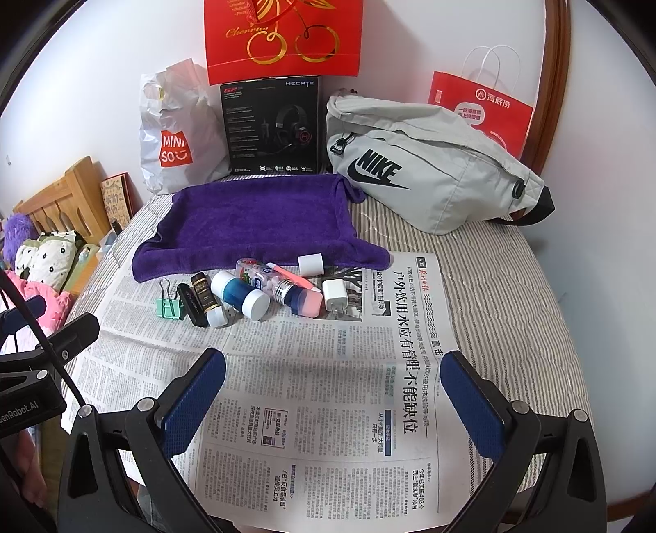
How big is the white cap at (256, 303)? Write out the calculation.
True span ≈ 3.5 cm
Endpoints: (249, 318), (262, 291)
Apparent span = √((262 - 249)² + (318 - 291)²) = 30 px
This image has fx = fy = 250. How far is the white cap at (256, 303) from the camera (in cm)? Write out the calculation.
Depth = focal length × true span / apparent span = 250 × 3.5 / 30 = 29.2 cm
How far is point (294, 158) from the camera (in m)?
0.506
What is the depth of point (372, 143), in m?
0.415
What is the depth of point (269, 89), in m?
0.381
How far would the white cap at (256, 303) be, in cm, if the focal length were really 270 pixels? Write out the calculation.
Depth = focal length × true span / apparent span = 270 × 3.5 / 30 = 31.5 cm
